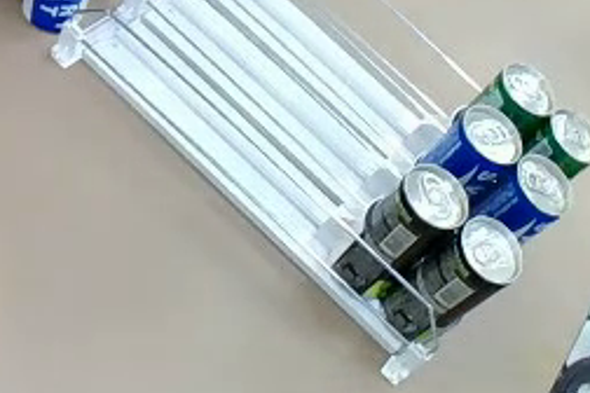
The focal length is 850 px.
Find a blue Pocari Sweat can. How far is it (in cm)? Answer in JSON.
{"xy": [478, 150], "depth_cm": 59.1}
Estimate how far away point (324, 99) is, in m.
0.741
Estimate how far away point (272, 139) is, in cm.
69.6
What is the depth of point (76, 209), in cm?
60.7
